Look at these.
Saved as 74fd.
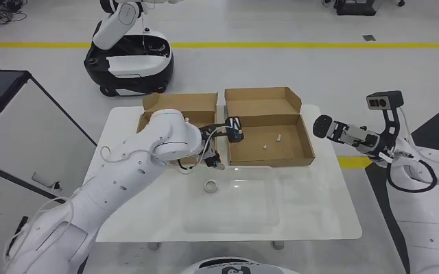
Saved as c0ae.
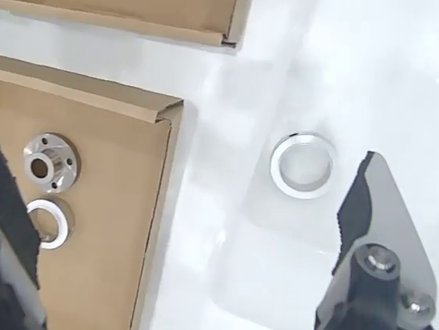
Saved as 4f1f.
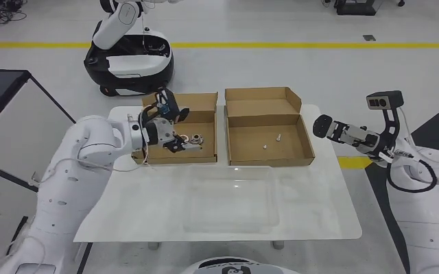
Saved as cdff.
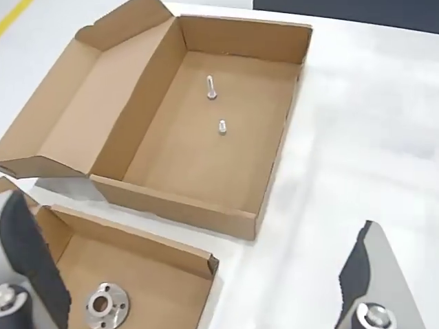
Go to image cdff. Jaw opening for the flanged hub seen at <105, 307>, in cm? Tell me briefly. About 5.6 cm.
